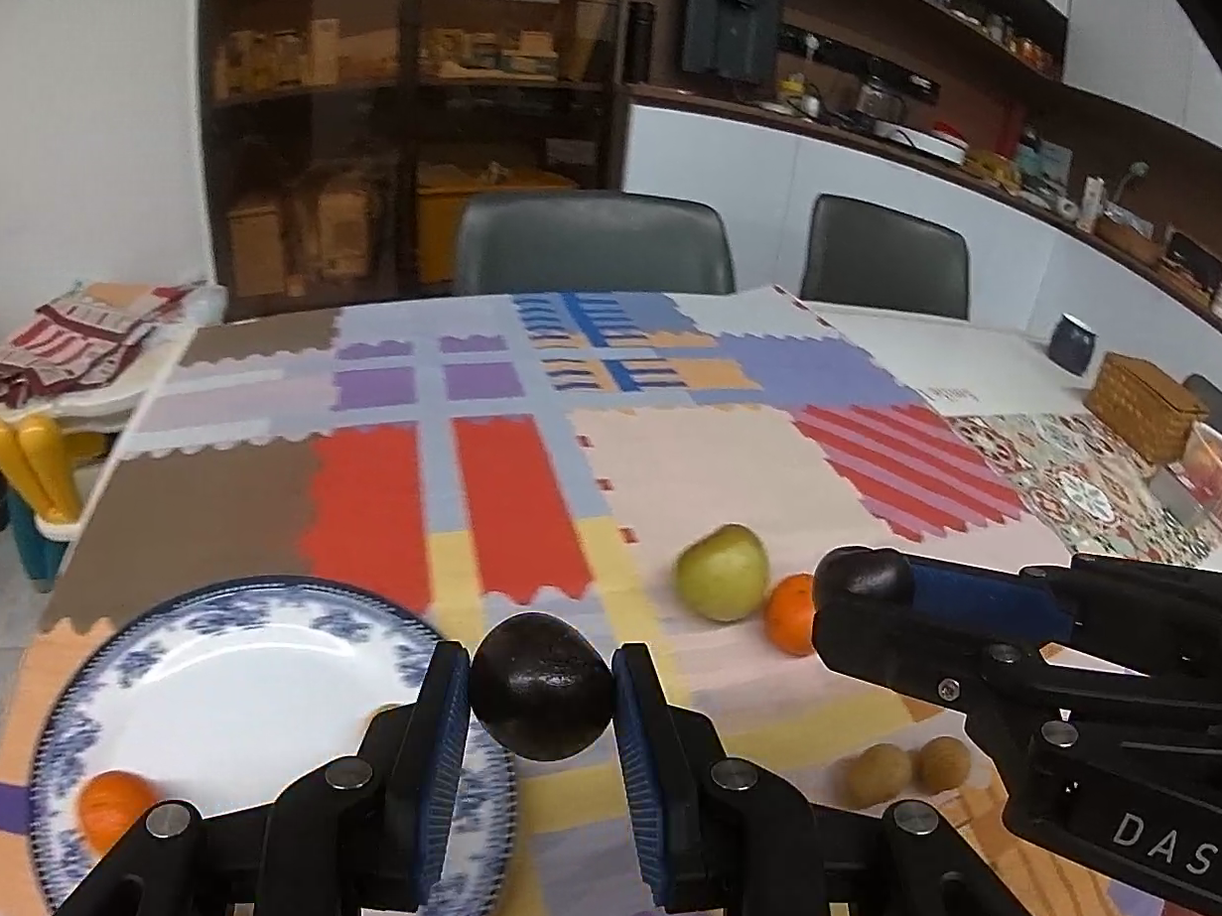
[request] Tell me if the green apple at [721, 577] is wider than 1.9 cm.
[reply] Yes.
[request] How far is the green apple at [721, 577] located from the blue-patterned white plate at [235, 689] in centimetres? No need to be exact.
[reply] 24 cm.
